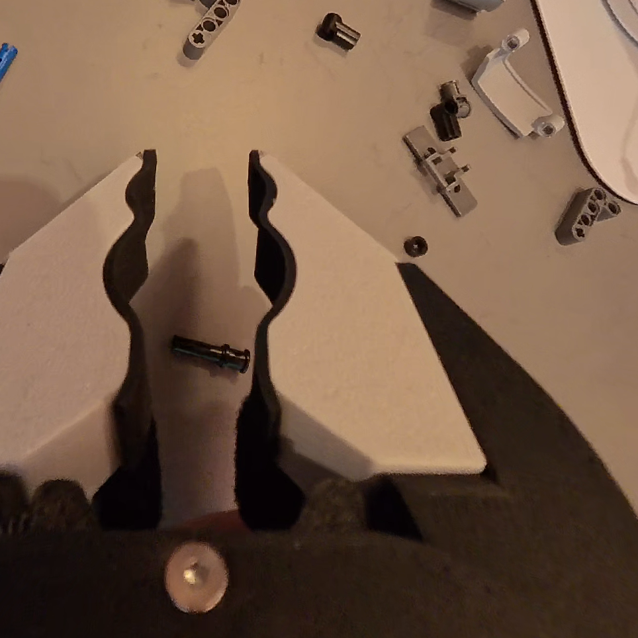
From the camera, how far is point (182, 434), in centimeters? around 16.1 centimeters
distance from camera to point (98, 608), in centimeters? around 5.0 centimeters
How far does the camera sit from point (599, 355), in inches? around 9.6 inches
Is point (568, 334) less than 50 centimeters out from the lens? yes
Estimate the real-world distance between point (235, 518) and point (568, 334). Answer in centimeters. around 14.8 centimeters
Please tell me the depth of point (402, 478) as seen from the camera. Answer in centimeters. around 7.1 centimeters
